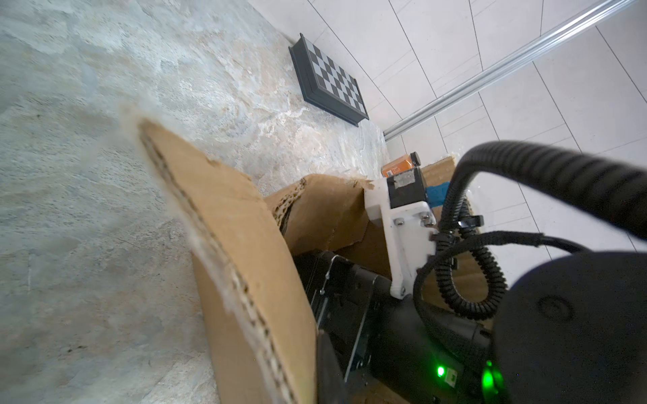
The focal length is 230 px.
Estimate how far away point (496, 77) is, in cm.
68.9
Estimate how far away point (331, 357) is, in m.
0.08
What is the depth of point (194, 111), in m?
0.27
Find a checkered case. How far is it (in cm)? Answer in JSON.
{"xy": [329, 87], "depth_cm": 50.1}
